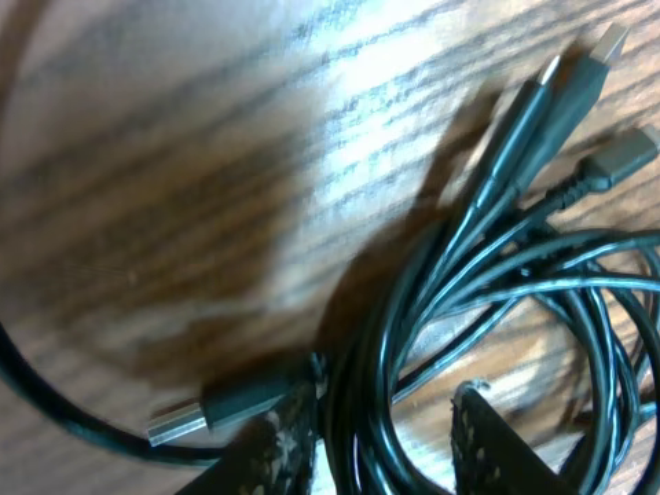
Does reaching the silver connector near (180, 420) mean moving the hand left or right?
left

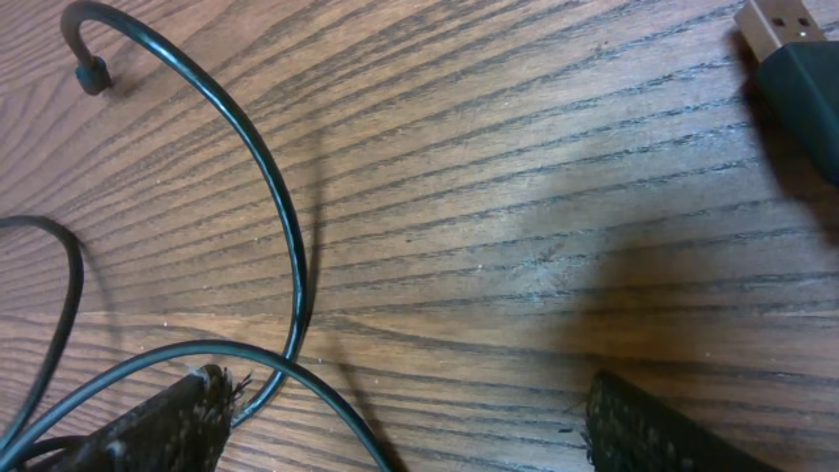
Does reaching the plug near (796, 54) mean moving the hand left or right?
right

